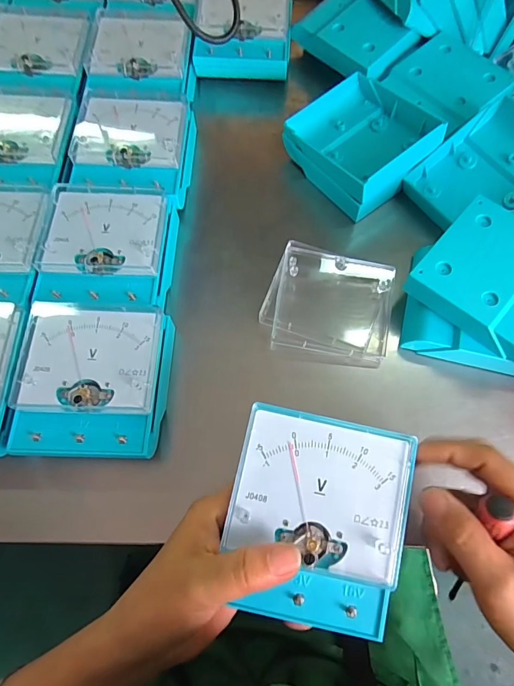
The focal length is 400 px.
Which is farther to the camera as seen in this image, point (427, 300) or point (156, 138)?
point (156, 138)

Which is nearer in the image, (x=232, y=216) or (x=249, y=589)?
(x=249, y=589)

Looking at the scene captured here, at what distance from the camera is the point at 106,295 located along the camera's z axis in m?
0.333

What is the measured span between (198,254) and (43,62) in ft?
0.836

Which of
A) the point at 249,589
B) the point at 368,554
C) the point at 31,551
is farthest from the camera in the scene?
the point at 31,551

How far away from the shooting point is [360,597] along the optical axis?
0.210 m

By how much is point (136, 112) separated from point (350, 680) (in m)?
0.542

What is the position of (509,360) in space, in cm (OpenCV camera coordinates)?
(19.9, 1.5, 30.2)

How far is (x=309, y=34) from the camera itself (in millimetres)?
449

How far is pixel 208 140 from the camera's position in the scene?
1.436ft

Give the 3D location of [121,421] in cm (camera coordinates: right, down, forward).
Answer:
(-9.8, 5.8, 29.2)

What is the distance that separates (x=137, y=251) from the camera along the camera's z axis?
344 mm

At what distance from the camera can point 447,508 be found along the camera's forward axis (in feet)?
0.676

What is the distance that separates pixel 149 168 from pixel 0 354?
0.207 meters

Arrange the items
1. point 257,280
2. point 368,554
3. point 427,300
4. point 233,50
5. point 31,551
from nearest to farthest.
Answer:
1. point 368,554
2. point 427,300
3. point 257,280
4. point 233,50
5. point 31,551

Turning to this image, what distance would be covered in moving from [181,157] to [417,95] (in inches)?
9.64

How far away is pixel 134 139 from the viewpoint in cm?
39.4

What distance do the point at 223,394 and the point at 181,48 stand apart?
1.147 ft

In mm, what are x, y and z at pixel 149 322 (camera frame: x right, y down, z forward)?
(-82, -14, 314)

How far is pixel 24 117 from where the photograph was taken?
39.5 centimetres

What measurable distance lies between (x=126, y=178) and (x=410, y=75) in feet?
1.005

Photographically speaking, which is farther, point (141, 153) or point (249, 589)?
point (141, 153)

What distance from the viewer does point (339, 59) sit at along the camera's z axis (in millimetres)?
438
